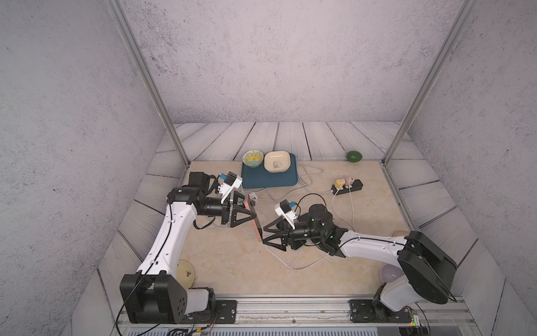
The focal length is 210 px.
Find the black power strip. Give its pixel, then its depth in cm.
(357, 184), 109.0 cm
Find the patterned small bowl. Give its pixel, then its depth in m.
(252, 158), 1.210 m
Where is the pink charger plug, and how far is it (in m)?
(350, 180), 1.049 m
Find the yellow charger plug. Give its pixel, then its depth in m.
(339, 183), 1.048 m
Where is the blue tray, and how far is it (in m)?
(258, 177), 1.141 m
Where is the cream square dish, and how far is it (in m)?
(274, 161), 1.193 m
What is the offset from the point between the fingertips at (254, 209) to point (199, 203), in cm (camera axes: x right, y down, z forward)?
-13.9, -2.9, -10.5
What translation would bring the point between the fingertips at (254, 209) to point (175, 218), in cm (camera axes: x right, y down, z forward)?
-16.9, -0.4, -17.4
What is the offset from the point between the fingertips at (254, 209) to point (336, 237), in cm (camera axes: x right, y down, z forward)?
24.7, 8.2, -3.3
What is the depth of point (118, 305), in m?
0.74
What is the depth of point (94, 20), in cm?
64.3
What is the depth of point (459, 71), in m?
0.78
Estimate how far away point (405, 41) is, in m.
0.81
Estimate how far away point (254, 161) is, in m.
1.21
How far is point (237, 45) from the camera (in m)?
0.82
